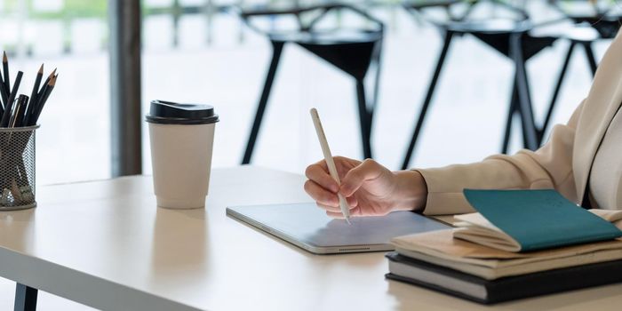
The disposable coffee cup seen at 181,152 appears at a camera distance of 2089 mm.
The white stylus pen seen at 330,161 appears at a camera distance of 2001 mm.
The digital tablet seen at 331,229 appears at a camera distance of 1936 mm.
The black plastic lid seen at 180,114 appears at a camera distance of 2077 mm.
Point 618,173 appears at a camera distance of 2121 mm.
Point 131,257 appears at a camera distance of 1810 mm.
